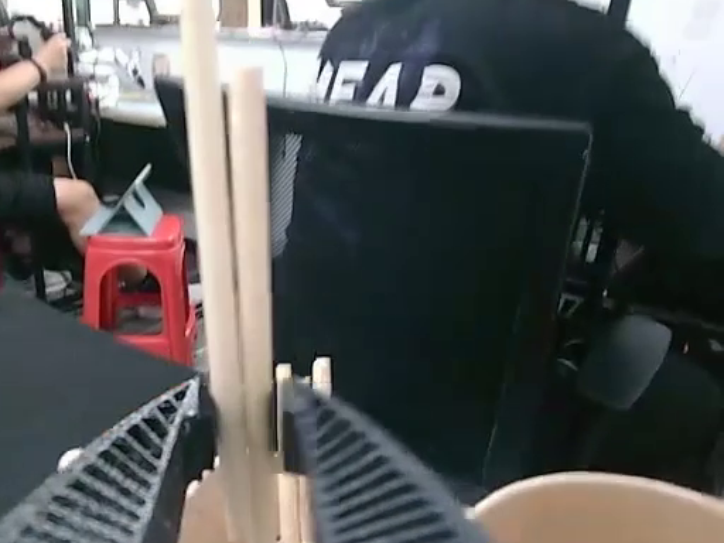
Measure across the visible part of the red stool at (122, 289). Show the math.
Physical span ≈ 27.1 cm
Opposite edges: (84, 289), (187, 289)
Apparent span = 187 - 84 = 103 px
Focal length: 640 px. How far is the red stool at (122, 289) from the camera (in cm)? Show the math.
Distance from the camera = focal length · physical span / apparent span = 640 · 27.1 / 103 = 168.4 cm
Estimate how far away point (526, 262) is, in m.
0.499
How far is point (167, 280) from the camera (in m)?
1.621
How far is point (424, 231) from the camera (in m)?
0.520
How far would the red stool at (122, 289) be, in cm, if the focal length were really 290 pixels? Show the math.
Distance from the camera = focal length · physical span / apparent span = 290 · 27.1 / 103 = 76.3 cm
